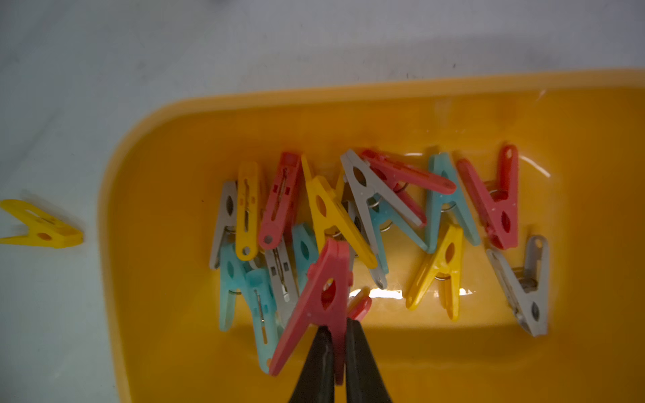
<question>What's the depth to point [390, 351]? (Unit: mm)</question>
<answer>Close to 150 mm.</answer>
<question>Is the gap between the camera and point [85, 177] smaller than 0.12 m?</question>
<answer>no</answer>
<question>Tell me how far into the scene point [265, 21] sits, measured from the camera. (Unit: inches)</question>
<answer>Roughly 5.5 in.</answer>
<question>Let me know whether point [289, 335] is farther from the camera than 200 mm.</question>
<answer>no</answer>
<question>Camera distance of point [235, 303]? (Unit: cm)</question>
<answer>Its depth is about 15.0 cm.</answer>
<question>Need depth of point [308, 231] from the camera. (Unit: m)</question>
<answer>0.132 m.</answer>
